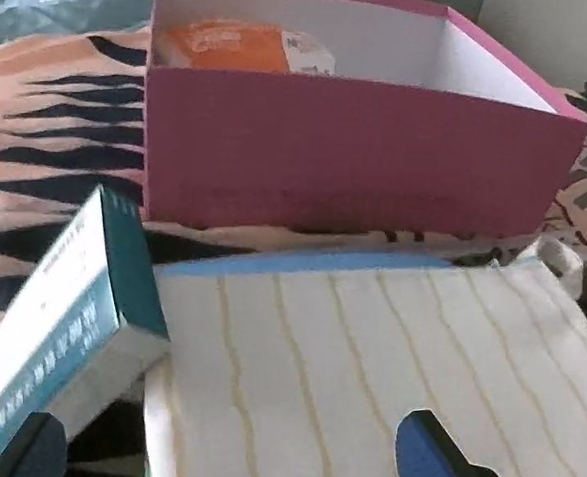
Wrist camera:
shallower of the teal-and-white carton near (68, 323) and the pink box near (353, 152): The teal-and-white carton
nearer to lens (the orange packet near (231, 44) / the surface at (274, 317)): The surface at (274, 317)
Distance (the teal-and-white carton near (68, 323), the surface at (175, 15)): 14.3 inches
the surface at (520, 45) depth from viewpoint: 81.2 inches
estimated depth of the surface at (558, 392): 6.5 inches
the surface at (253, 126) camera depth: 10.4 inches
